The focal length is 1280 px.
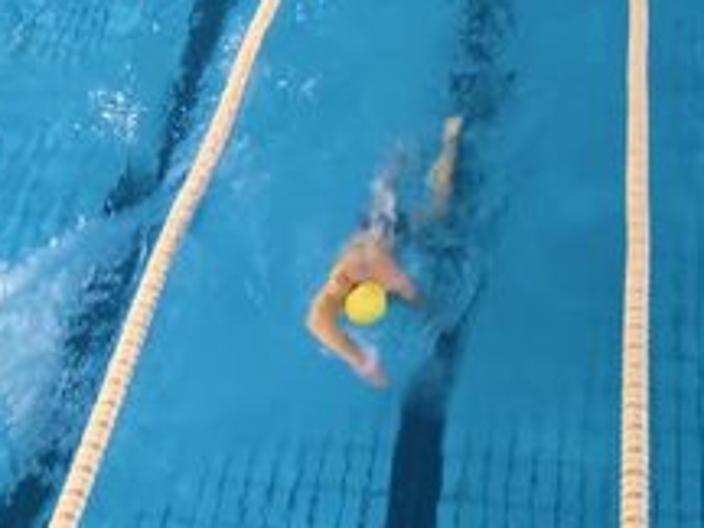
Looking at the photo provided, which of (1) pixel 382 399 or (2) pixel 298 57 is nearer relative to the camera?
(1) pixel 382 399

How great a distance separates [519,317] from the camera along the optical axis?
350cm

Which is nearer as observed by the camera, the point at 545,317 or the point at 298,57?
the point at 545,317

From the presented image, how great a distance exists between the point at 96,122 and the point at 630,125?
5.69ft

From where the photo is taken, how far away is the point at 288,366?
3.47 metres

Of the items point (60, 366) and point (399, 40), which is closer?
point (60, 366)

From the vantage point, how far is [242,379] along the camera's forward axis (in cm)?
346

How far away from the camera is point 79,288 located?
3.77 metres

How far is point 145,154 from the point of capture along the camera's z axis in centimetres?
412

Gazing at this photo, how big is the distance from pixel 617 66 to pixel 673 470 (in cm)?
159

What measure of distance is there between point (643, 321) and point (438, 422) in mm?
639

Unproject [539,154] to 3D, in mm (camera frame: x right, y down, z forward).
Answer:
(584, -339, 3926)

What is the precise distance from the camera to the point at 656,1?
4388mm

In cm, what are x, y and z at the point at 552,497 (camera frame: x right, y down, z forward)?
(49, 56, 310)

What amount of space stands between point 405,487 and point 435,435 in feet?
0.55

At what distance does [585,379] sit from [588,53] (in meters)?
1.37

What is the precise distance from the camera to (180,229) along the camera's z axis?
12.7 feet

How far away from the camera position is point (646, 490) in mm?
3071

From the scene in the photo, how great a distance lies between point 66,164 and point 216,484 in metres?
1.36

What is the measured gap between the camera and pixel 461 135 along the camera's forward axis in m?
4.02

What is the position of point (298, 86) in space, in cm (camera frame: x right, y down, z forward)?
(-17, -59, 428)
